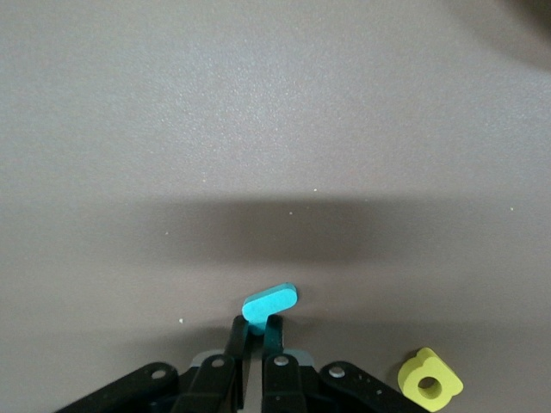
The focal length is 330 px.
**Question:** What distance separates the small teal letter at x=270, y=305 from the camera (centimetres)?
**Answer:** Approx. 15.1 centimetres

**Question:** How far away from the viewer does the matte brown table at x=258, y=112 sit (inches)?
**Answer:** Approx. 5.7 inches

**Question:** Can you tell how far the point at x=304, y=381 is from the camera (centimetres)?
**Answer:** Approx. 11.3 centimetres

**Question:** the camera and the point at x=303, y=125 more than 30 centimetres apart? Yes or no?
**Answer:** No

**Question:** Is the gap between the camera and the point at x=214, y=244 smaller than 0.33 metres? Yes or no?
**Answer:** Yes

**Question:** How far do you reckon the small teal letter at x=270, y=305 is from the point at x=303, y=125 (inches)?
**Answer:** Approx. 3.2 inches

